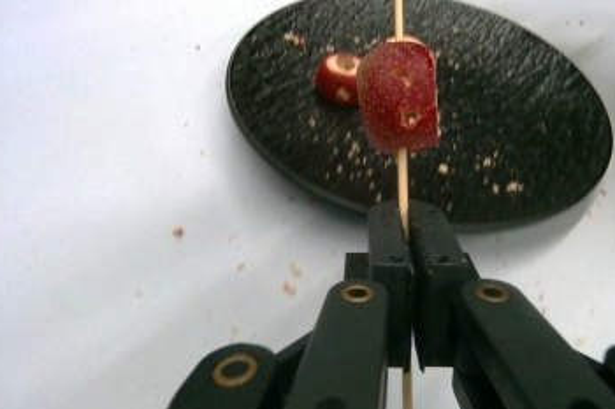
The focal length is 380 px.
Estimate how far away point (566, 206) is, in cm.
16.5
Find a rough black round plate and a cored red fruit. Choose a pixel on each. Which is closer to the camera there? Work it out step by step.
Rough black round plate: pixel (515, 164), depth: about 19.2 cm
Cored red fruit: pixel (396, 78), depth: about 8.5 cm
Comparison: 8.5 < 19.2
Closer to the camera: cored red fruit
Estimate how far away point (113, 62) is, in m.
0.227
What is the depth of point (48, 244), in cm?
15.3
